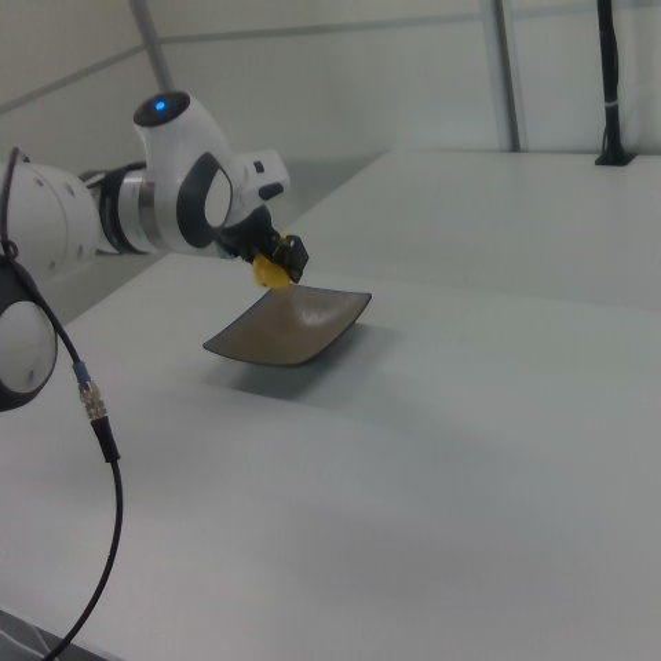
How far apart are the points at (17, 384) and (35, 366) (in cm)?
1.8
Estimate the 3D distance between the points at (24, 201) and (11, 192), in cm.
1.2
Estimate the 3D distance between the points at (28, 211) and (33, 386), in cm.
16.1
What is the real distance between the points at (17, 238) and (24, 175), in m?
0.07
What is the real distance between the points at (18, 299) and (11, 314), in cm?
1.6
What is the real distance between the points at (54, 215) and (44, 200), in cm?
1.5
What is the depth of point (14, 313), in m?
0.60
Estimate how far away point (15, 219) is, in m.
0.68
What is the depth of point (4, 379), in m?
0.60
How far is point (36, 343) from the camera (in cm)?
61.7
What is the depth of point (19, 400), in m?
0.62
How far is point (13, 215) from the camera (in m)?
0.68
